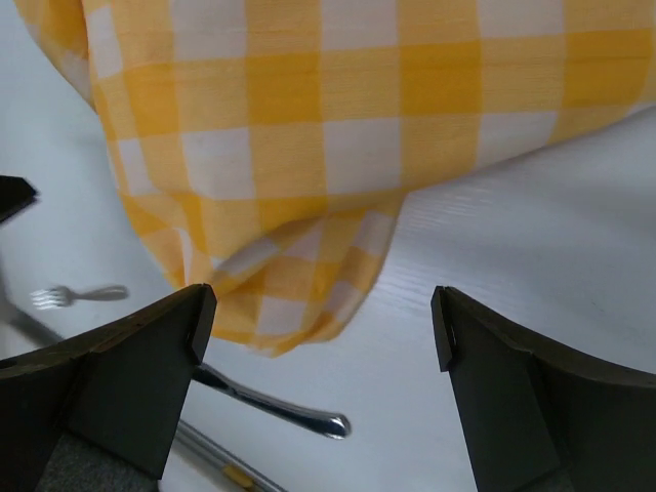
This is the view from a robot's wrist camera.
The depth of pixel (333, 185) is 15.1 centimetres.
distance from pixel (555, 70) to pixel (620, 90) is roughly 2.8 centimetres
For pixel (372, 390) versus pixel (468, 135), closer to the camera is pixel (468, 135).
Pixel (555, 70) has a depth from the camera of 13.9 centimetres.
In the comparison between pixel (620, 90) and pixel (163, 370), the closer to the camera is pixel (163, 370).
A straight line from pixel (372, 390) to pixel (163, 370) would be 17.8 centimetres long.
